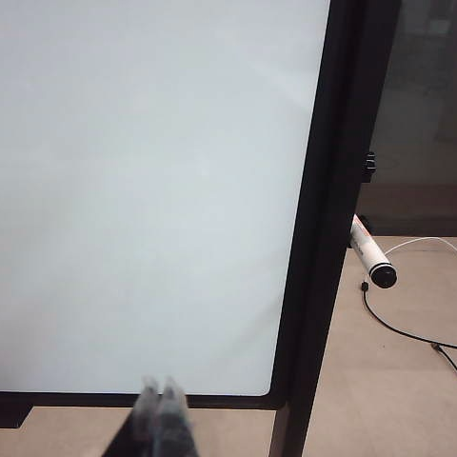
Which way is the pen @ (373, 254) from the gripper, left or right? That's right.
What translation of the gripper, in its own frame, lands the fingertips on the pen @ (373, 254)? Shift 12.0 cm right, 8.3 cm down and 17.5 cm forward.
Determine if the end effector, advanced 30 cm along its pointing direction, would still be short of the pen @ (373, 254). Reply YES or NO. NO
